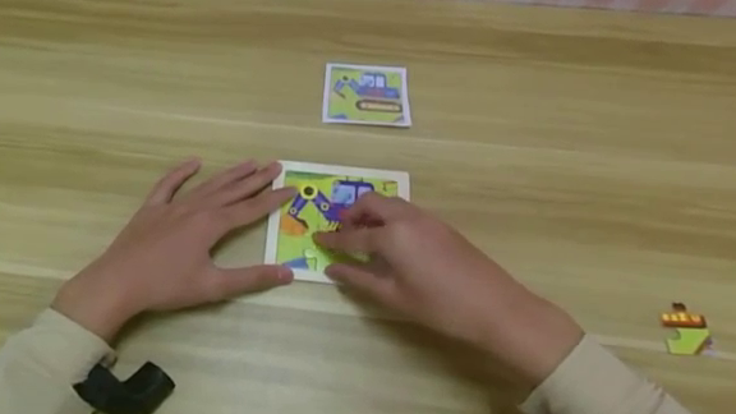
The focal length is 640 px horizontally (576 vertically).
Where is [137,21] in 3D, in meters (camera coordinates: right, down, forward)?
(-0.219, -0.199, 0.575)

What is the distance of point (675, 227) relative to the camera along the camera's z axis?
559 mm

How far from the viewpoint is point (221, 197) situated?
477mm

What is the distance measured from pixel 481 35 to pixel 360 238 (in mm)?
284

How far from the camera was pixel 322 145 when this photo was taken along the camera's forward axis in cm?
54.3

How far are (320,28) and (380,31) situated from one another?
55mm

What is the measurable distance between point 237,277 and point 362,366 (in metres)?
0.111

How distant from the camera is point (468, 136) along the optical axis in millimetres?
572

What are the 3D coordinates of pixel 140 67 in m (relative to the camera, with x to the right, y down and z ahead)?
(-0.205, -0.142, 0.550)

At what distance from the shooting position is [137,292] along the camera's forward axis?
1.341ft

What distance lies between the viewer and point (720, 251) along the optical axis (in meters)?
0.553

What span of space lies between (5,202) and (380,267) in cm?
29.8

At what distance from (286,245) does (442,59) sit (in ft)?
0.810

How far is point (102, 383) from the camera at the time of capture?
1.301 feet

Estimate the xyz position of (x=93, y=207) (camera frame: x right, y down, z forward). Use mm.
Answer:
(-215, 2, 477)

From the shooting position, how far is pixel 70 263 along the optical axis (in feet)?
1.494

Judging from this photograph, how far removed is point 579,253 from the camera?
544 mm
